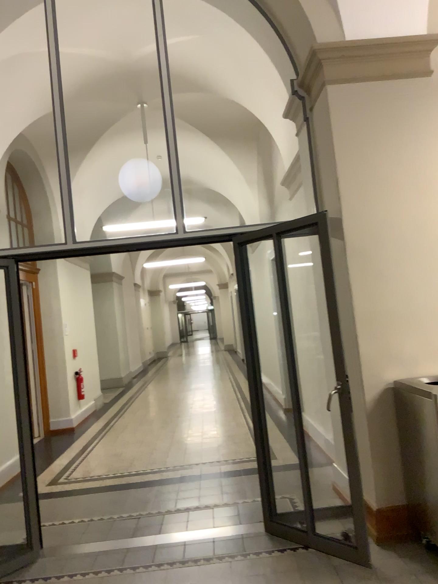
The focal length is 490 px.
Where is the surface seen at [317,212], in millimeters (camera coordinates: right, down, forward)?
(620, -460, 3047)

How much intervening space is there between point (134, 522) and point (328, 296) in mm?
2347

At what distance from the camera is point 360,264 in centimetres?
321

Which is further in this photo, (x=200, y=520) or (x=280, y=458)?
(x=280, y=458)

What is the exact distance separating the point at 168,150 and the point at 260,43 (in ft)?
4.41

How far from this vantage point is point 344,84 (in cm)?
328

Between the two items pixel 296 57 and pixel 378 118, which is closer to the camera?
pixel 378 118

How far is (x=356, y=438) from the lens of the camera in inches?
124

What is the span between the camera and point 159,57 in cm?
377

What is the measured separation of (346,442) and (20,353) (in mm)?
2286

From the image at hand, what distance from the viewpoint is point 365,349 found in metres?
3.18

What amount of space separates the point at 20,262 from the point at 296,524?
8.74ft

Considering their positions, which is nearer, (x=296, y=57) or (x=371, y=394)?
(x=371, y=394)

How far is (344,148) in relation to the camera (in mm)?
3270

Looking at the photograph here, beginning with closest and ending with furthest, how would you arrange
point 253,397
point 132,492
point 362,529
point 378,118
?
point 362,529, point 378,118, point 253,397, point 132,492

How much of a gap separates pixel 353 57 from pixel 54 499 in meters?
4.33

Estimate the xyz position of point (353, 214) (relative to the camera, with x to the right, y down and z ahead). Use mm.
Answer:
(902, -474, 3240)

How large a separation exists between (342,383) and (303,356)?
1.29m

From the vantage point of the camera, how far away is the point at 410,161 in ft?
10.7

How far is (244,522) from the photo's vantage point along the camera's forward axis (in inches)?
141

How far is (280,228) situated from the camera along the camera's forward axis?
3.16 meters

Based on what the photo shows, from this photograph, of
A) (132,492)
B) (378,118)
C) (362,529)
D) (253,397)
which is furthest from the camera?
(132,492)

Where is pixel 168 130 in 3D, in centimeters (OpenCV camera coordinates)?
(-37, -119, 371)
